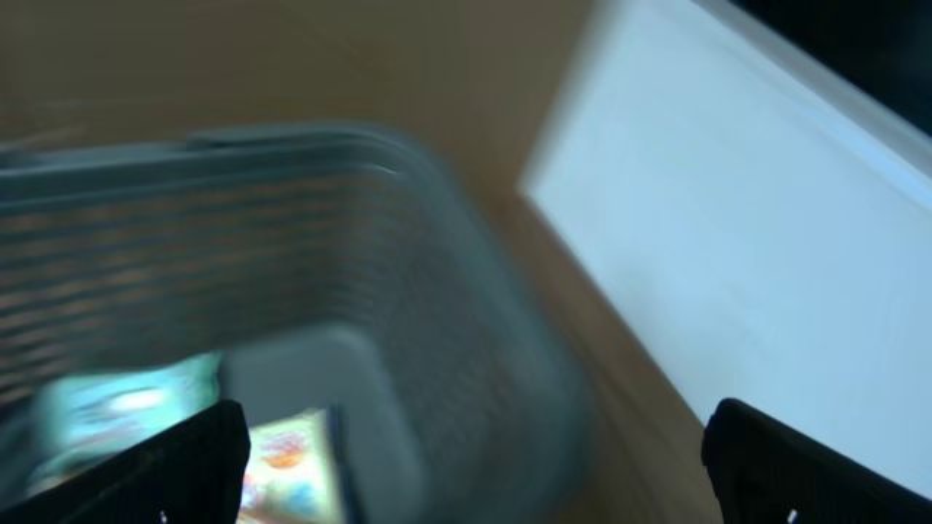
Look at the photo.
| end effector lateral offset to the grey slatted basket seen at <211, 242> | Left by 21cm |
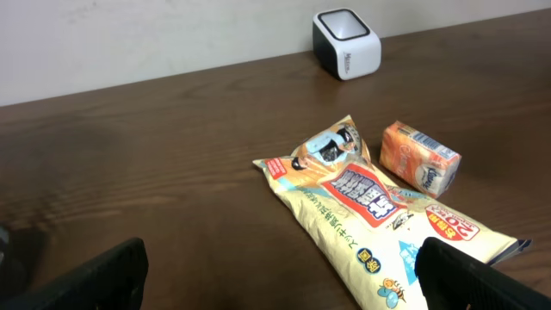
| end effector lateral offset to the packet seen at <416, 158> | Right by 14cm |
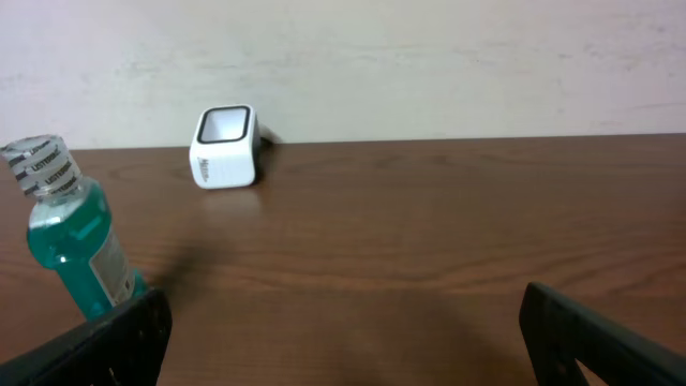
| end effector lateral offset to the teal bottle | Left by 19cm |
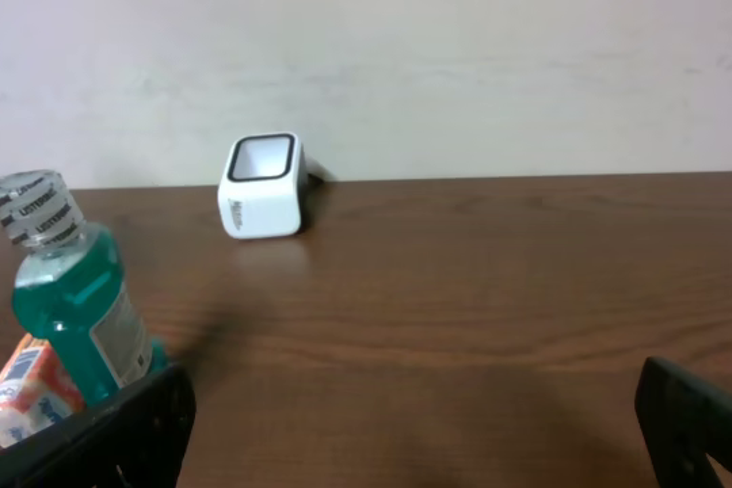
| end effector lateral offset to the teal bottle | Left by 19cm |
